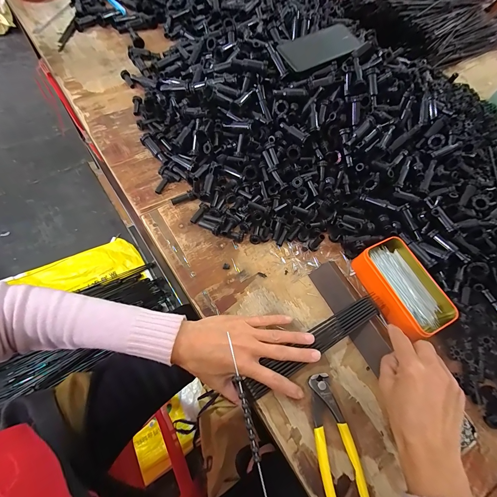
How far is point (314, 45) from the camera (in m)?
0.51
